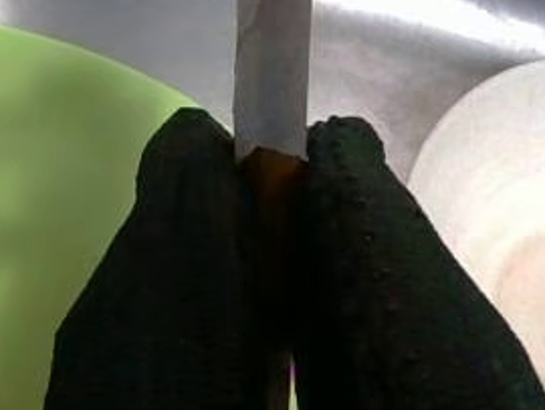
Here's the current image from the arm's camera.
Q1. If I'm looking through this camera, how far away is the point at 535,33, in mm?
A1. 355 millimetres.

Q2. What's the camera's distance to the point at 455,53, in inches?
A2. 14 inches.

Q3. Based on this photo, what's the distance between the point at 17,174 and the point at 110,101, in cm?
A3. 5 centimetres.

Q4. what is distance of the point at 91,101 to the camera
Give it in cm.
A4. 31 centimetres.

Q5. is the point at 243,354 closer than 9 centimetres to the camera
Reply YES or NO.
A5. YES.

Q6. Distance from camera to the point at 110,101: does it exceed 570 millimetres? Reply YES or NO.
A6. NO.

